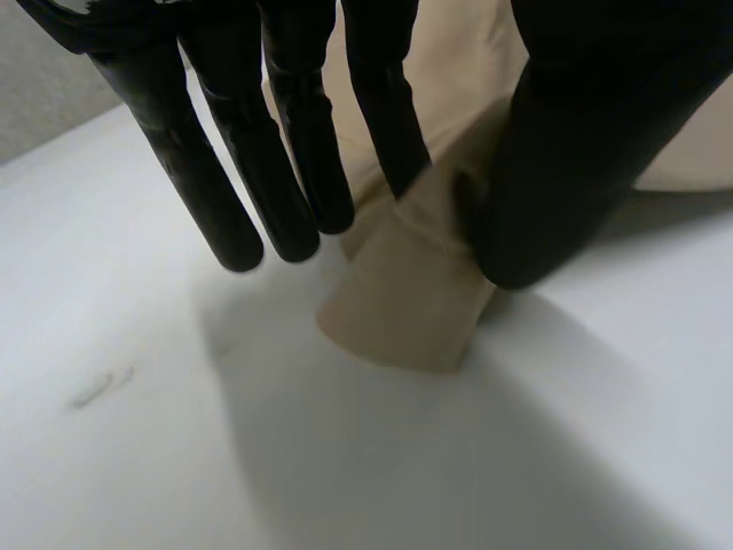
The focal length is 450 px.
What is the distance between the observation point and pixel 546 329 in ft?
0.395

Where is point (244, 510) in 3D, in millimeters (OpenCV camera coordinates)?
(-31, 58, 111)

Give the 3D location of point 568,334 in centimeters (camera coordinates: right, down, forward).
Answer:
(5.3, 1.5, 11.8)

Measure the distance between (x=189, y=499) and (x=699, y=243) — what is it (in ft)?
0.515

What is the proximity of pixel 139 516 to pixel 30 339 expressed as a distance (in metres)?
0.135

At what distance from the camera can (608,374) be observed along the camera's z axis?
108mm

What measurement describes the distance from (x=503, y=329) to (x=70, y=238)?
0.933ft

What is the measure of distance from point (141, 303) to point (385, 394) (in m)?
0.131

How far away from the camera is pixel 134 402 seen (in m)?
0.152

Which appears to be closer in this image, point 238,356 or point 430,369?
point 430,369

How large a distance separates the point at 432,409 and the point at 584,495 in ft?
0.125

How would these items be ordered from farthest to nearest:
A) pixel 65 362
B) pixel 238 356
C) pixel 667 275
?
pixel 65 362
pixel 238 356
pixel 667 275

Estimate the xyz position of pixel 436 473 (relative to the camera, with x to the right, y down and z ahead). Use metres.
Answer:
(0.016, 0.045, 0.103)

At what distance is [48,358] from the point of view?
0.191m

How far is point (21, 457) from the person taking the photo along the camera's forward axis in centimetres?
15.1

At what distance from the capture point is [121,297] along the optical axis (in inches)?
8.15

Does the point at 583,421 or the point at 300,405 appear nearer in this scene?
the point at 583,421

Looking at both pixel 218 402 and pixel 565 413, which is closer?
pixel 565 413

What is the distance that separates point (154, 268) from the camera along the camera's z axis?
21.7cm

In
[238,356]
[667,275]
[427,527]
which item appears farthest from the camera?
[238,356]

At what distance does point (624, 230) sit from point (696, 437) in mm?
65

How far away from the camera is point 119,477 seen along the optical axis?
131 millimetres

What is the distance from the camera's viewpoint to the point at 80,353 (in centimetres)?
18.5
